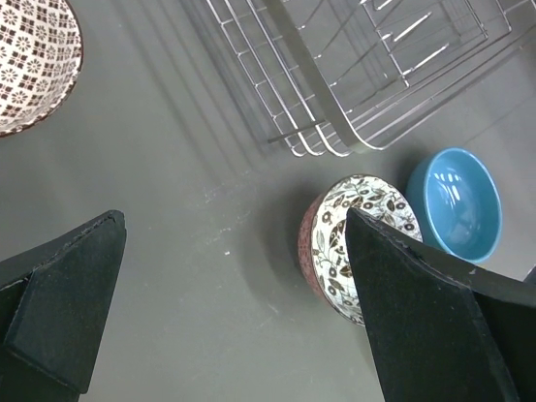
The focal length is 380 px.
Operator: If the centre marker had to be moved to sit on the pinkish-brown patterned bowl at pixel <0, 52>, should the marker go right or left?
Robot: left
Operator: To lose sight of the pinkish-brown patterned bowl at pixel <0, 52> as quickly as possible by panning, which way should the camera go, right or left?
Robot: right
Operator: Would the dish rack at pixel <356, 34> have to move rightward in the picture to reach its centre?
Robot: no
